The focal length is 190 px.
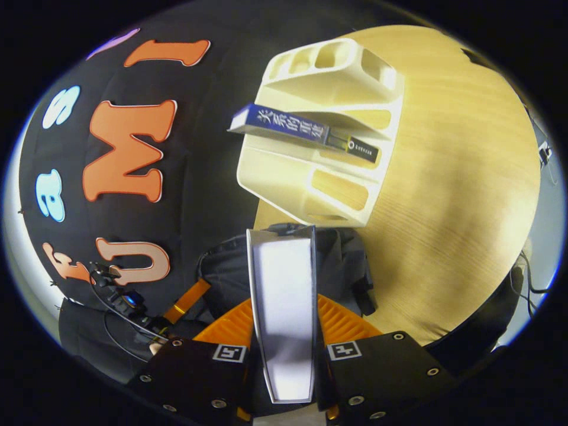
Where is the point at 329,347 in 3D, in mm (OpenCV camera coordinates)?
(20, 66, 61)

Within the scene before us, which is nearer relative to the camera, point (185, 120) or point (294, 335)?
point (294, 335)

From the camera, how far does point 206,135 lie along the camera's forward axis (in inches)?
20.09

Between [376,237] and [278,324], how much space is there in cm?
30.1

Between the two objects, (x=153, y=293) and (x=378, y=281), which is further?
(x=153, y=293)

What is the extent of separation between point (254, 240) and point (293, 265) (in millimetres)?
25

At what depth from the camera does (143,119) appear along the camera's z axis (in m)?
0.363

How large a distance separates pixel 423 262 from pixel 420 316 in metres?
0.112

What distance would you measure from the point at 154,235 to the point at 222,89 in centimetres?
61.4

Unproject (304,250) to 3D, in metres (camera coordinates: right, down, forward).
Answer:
(0.010, 0.021, 0.093)

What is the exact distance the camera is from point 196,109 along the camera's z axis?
0.442m

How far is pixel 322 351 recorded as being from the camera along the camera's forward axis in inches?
2.64

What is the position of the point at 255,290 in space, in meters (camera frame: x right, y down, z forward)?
(-0.015, 0.047, 0.092)

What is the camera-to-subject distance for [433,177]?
9.28 inches

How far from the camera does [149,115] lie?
1.210 feet

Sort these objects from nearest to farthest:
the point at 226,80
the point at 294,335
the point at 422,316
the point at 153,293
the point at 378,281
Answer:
the point at 294,335
the point at 422,316
the point at 378,281
the point at 226,80
the point at 153,293

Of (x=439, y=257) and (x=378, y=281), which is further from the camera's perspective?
(x=378, y=281)

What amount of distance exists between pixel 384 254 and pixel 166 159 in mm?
631

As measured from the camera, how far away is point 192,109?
1.436 feet

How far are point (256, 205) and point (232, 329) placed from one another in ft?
2.298

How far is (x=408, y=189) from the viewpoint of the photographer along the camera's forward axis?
0.906ft

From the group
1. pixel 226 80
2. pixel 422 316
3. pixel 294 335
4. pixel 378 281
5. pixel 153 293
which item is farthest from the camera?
pixel 153 293

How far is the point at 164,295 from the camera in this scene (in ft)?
2.218
